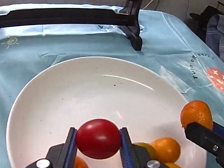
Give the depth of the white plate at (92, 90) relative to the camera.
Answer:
Its depth is about 10.4 in.
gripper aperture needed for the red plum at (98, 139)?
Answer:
Something like 1.2 in.
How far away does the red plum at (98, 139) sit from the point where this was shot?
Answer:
I'd estimate 4.1 in.
